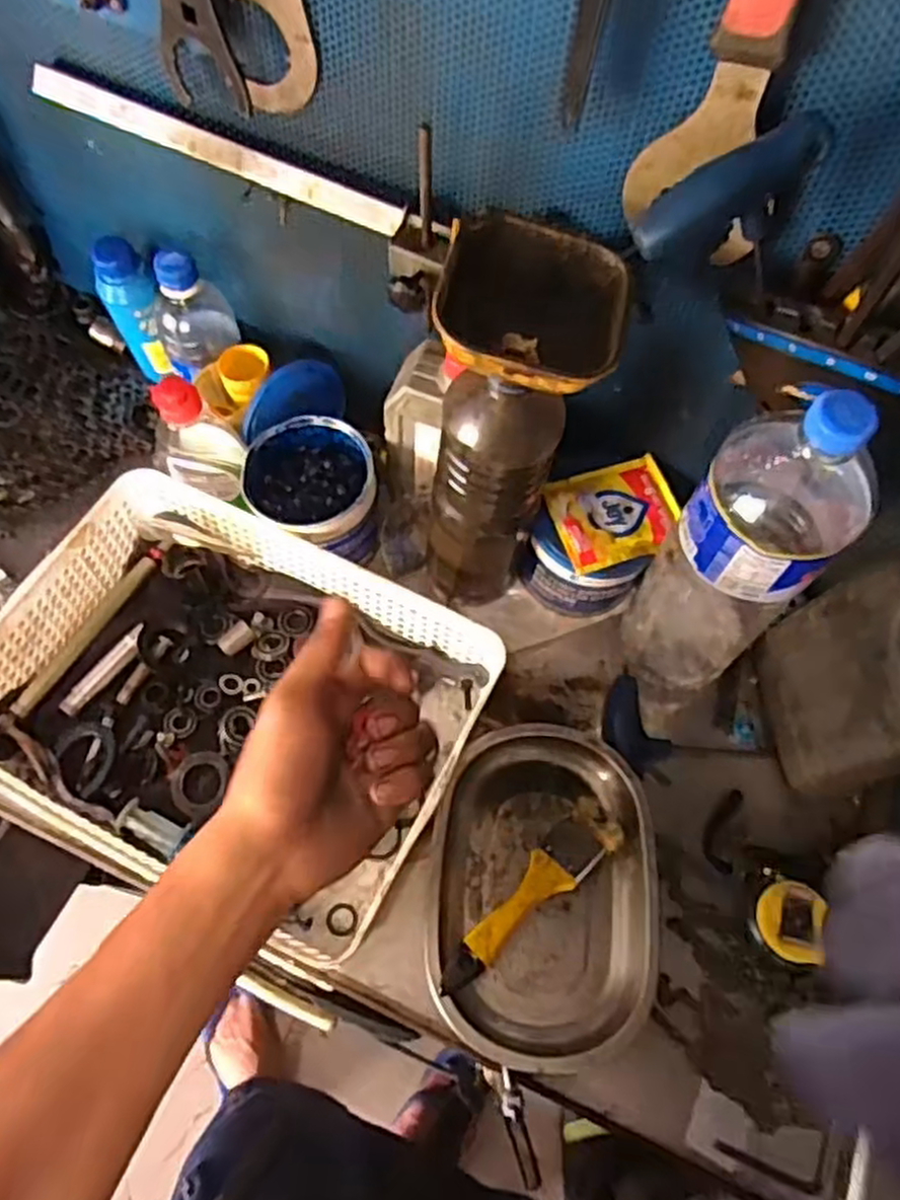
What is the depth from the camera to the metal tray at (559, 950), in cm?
55.6
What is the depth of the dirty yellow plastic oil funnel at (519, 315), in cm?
41.1
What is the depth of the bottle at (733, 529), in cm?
52.2
